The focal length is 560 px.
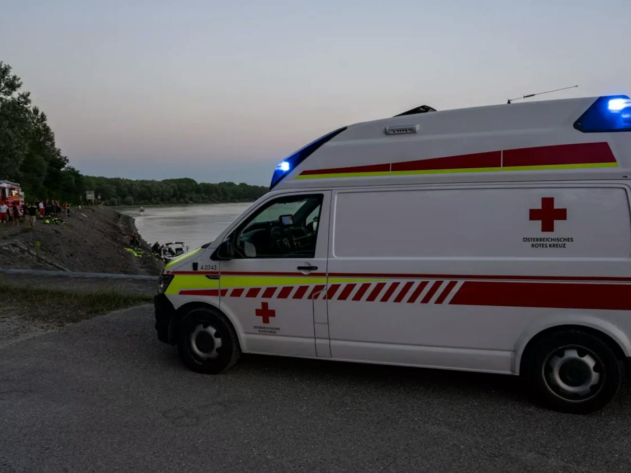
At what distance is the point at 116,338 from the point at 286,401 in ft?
11.4

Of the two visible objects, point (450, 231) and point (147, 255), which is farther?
point (147, 255)

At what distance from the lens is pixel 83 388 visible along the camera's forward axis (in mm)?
5526

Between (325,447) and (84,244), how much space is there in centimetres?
3995

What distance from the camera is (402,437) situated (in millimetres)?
4160

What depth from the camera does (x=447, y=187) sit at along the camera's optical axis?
4.76 meters

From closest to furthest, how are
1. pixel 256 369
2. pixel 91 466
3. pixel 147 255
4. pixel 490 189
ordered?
pixel 91 466
pixel 490 189
pixel 256 369
pixel 147 255

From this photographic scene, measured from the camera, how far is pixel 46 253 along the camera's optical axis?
28505 millimetres

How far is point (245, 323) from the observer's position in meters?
5.55

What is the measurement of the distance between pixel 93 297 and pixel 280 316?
5866 mm

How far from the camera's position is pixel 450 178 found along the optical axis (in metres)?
4.75

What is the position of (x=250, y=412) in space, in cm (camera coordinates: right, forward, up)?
(-55, 473, -149)

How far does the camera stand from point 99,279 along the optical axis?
1248cm

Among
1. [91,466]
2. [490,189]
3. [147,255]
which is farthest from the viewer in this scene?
[147,255]

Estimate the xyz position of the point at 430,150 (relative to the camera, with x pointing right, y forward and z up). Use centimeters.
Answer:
(101, 489, 76)

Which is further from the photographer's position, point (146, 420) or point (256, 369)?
point (256, 369)

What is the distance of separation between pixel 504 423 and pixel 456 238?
5.01 ft

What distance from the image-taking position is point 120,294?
33.0 ft

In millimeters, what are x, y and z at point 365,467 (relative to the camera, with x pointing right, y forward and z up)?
(337, 3718, -1549)

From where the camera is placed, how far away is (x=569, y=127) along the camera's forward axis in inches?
176

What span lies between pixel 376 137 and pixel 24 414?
3.95m

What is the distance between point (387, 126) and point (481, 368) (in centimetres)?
229

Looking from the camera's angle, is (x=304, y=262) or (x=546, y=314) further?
(x=304, y=262)
